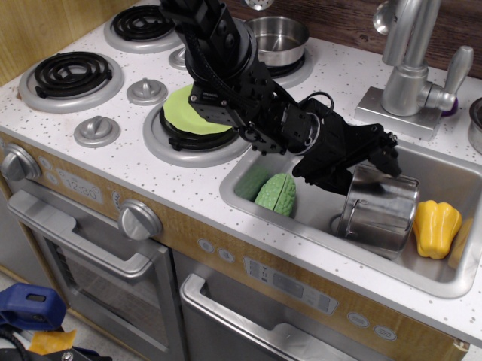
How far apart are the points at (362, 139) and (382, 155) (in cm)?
2.4
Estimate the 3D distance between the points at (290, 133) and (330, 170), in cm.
8.8
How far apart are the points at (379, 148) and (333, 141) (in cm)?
4.3
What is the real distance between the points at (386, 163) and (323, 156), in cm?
5.9
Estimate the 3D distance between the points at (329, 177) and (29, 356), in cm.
30.2
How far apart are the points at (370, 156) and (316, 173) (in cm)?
5.8
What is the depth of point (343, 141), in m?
0.418
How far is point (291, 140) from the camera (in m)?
0.381
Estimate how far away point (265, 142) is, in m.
0.382
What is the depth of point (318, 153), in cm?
40.8
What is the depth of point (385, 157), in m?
0.412
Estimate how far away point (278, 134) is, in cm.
37.7
